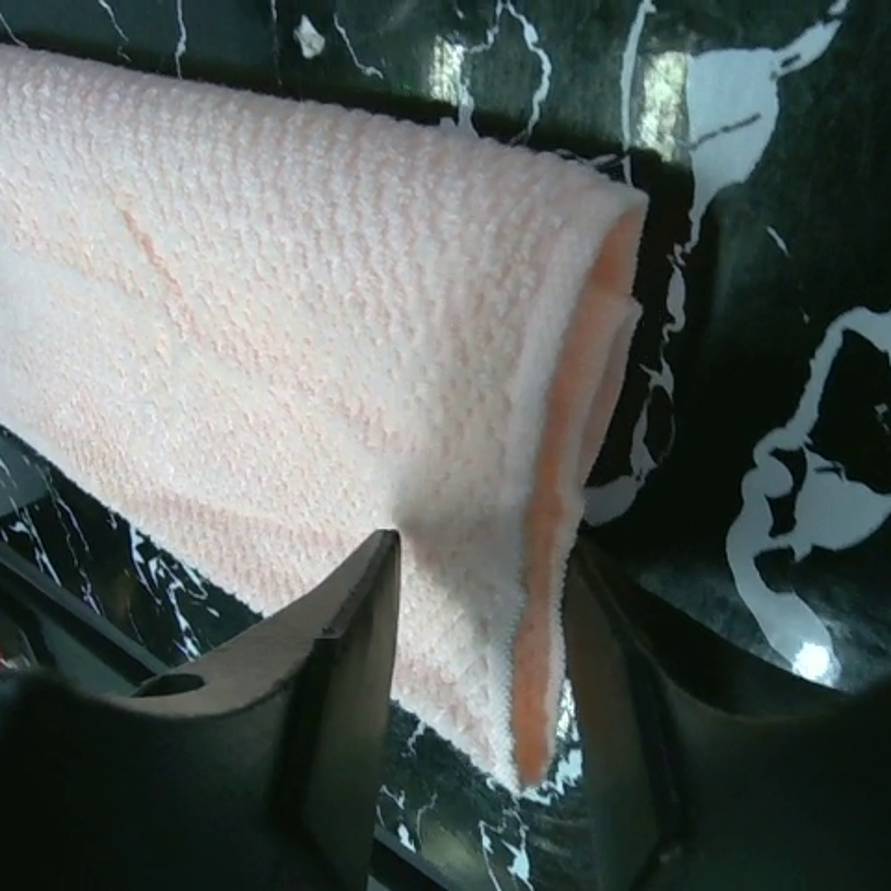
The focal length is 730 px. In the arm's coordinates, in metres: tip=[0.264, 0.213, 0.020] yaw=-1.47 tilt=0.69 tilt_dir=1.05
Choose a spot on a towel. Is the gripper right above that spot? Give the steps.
Towel: pixel (292, 329)
Spot straight below the gripper: (479, 548)
Error right in the picture ≈ -0.035 m
Error up in the picture ≈ 0.044 m
Picture right, in the arm's axes = (cos(yaw), sin(yaw)) = (cos(-1.47), sin(-1.47)) = (0.101, -0.995)
Picture up, in the arm's axes = (-sin(yaw), cos(yaw)) = (0.995, 0.101)
Move = error right × picture right + error up × picture up = -0.035 × (0.101, -0.995) + 0.044 × (0.995, 0.101) = (0.040, 0.039) m
Goal = tip + move = (0.264, 0.213) + (0.040, 0.039) = (0.304, 0.252) m
Length of the move = √(0.040² + 0.039²) = 0.056 m
Lined up (within 0.02 m)? 0.056 ≥ 0.02, so no
